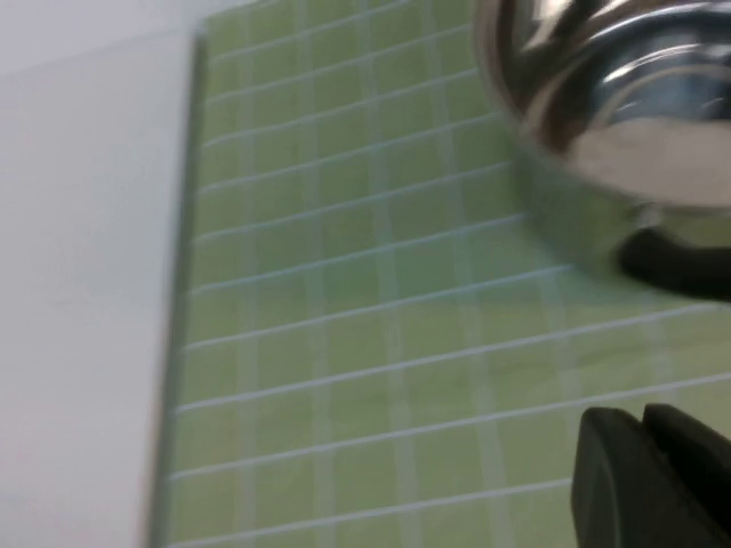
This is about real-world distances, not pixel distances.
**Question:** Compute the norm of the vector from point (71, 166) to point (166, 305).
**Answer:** 0.183 m

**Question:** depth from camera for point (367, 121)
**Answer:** 0.538 m

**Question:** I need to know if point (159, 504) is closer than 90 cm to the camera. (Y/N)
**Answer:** Y

